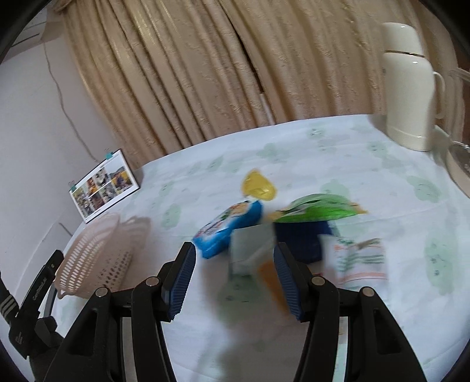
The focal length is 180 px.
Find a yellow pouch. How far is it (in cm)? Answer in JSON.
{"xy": [258, 186], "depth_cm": 25.1}
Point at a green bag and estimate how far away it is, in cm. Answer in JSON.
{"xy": [317, 208], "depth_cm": 14.6}
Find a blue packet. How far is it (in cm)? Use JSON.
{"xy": [226, 231], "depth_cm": 20.3}
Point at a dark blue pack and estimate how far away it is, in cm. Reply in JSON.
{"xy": [299, 238], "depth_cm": 16.4}
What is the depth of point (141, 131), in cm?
94.8
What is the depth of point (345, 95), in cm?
61.0
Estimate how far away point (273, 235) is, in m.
0.176
